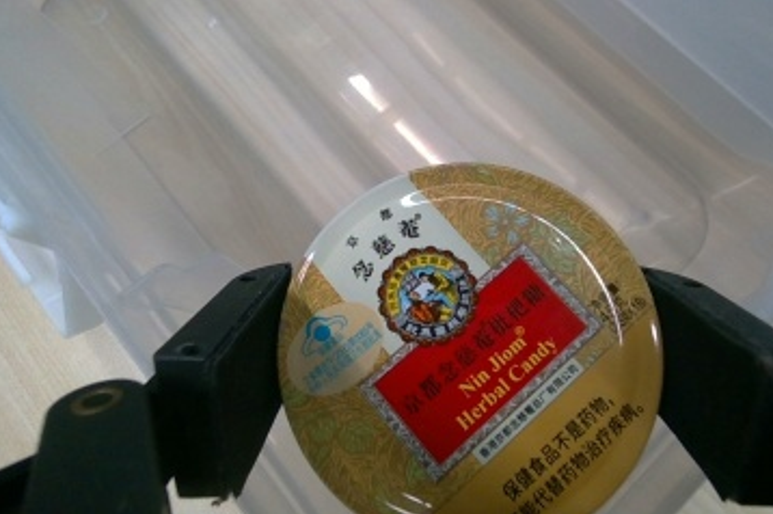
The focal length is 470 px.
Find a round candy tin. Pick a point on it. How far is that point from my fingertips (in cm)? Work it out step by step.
Where the fingertips would meet: pixel (450, 284), depth ≈ 11.2 cm
Round candy tin: pixel (469, 357), depth ≈ 7.3 cm
Forward = object depth - fingertip depth = 7.3 - 11.2 = -3.9 cm
Right of the fingertips ≈ 0.0 cm
Down from the fingertips ≈ 0.9 cm
Distance = √(forward² + right² + down²) = √((-3.9)² + 0.0² + 0.9²) = 4.0 cm
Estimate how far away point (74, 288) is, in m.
0.123
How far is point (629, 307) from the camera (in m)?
0.074
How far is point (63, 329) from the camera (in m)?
0.139
